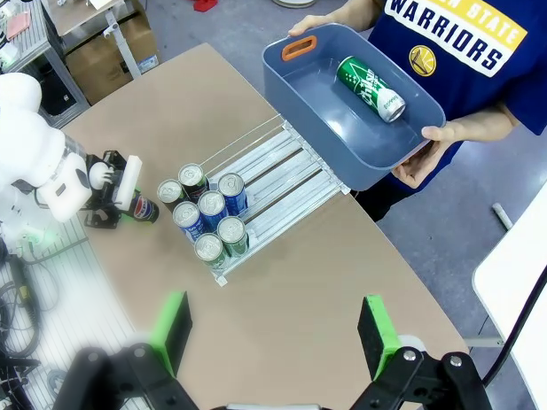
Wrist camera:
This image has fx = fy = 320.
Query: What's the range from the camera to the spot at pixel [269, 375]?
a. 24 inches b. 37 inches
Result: a.
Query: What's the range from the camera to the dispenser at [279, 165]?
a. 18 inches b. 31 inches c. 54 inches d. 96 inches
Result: b.
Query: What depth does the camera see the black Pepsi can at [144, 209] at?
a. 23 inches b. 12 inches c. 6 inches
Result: a.
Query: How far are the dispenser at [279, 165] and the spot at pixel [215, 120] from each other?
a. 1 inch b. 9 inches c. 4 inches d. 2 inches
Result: b.
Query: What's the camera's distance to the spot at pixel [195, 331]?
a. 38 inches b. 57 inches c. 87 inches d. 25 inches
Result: d.
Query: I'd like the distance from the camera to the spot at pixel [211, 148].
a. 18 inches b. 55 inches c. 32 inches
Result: c.
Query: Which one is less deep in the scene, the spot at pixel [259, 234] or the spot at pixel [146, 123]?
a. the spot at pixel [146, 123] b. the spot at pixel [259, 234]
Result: b.
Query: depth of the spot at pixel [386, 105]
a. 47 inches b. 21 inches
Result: b.
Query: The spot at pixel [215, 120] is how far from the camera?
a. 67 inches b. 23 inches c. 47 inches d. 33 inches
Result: d.
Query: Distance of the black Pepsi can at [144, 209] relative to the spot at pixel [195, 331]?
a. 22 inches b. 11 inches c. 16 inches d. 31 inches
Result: b.
